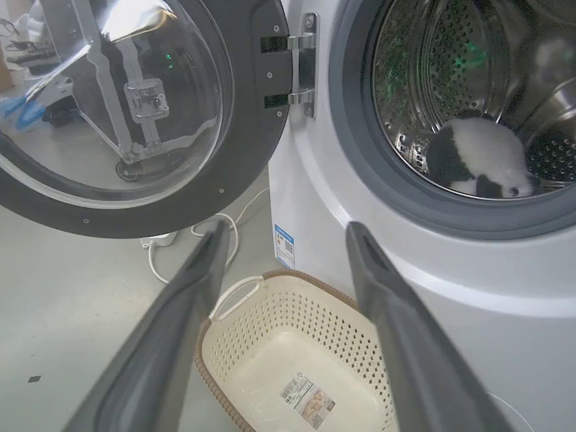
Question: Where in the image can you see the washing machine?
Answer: (317, 197)

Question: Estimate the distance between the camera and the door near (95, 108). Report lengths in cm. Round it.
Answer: Roughly 33cm from the viewpoint.

